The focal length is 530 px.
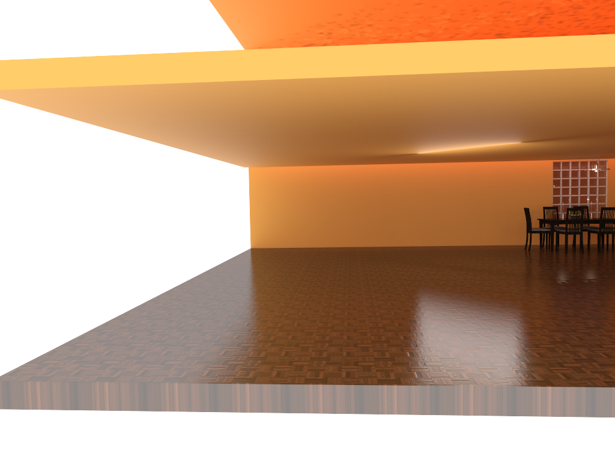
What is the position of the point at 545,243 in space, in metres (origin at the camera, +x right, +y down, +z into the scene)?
(4.92, 0.27, 11.04)

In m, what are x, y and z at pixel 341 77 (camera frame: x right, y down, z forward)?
(0.19, -0.84, 2.92)

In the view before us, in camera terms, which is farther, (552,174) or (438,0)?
(552,174)

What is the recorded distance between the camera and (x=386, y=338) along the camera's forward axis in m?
3.97

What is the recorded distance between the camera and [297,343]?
389 centimetres

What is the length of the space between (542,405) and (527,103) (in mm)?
2125

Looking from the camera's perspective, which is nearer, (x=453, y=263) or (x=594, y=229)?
(x=453, y=263)

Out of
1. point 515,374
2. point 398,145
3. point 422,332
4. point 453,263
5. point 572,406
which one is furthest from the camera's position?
point 453,263

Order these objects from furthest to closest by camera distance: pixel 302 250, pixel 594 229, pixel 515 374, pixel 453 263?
pixel 302 250
pixel 594 229
pixel 453 263
pixel 515 374

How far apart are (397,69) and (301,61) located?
0.52 m

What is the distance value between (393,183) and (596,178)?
4102 millimetres

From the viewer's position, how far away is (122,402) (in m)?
3.13

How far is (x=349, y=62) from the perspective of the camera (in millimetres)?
2902

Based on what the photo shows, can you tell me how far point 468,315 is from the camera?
4.69m

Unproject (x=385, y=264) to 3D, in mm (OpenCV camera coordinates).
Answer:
(1229, 523, 8355)

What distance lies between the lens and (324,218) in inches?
448

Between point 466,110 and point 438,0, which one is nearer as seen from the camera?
point 466,110

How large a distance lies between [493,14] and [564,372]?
7.90 meters

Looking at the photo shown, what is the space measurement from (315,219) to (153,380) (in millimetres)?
8385

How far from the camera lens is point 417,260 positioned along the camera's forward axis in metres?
8.83

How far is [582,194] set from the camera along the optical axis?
10937 mm

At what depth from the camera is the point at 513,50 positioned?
2829 mm

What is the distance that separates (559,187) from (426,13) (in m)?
4.60
